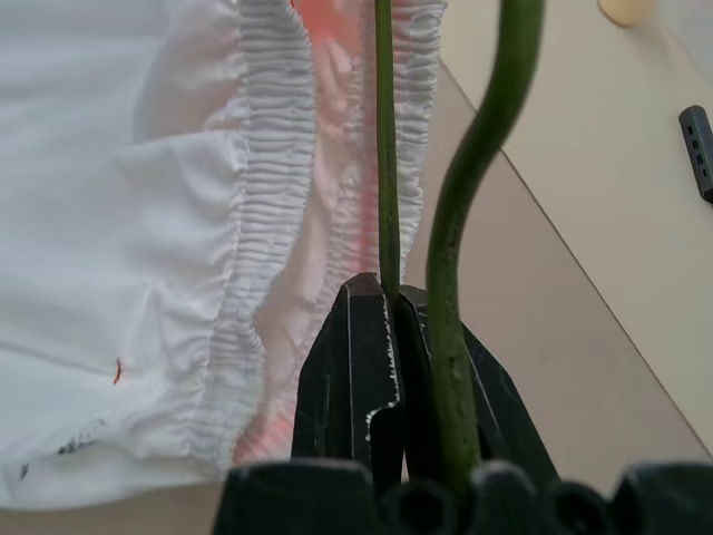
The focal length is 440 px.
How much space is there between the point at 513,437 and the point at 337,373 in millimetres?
25

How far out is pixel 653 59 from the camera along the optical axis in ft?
1.72

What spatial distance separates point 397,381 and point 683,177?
519 mm

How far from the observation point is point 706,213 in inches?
17.06

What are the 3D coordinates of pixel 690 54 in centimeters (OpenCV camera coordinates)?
(39.3, -24.6, 50.4)

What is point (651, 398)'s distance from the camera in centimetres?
30.6

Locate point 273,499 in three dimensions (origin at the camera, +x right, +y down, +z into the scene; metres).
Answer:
(-0.008, 0.025, 0.048)

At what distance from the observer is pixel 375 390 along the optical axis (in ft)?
0.20

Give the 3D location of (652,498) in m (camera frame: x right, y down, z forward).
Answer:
(0.032, 0.025, 0.047)

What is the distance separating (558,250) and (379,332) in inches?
12.02

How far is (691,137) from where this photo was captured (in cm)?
45.9

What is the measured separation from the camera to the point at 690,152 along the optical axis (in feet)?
1.50

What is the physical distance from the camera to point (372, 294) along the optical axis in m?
0.08

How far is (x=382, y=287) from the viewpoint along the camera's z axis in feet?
0.29

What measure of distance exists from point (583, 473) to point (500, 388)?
0.818ft

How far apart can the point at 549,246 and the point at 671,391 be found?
0.445 feet

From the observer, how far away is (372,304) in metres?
0.07
